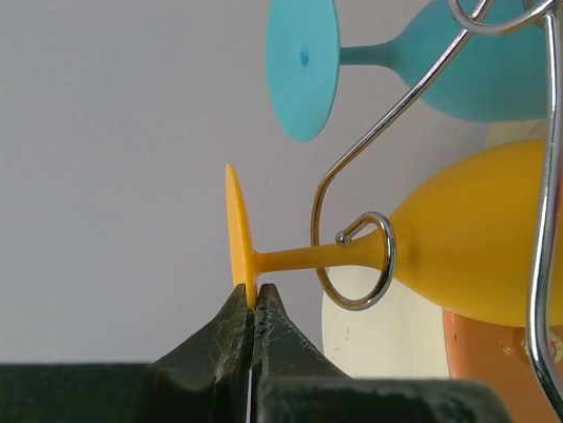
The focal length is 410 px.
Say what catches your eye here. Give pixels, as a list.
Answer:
- yellow-orange wine glass (486,243)

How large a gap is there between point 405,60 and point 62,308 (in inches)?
16.05

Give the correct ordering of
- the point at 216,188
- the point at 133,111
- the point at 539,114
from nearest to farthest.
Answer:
the point at 539,114 → the point at 133,111 → the point at 216,188

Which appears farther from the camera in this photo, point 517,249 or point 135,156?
point 135,156

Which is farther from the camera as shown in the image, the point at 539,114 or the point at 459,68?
the point at 539,114

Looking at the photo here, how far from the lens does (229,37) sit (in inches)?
15.97

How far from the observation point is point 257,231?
0.472 meters

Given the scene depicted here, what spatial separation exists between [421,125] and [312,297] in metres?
0.251

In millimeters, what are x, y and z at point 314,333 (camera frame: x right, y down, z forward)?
(43, 160, 531)

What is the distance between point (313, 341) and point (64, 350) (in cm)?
29.4

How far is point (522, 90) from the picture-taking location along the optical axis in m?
0.213

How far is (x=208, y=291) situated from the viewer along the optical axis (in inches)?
18.52

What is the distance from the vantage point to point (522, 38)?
0.642 feet

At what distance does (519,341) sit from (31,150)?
41.5 cm

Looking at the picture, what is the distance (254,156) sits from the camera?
0.447m

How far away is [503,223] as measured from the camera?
0.140m

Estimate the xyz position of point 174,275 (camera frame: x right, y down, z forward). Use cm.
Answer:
(-11.9, 7.2, 45.3)

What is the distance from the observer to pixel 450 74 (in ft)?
0.671
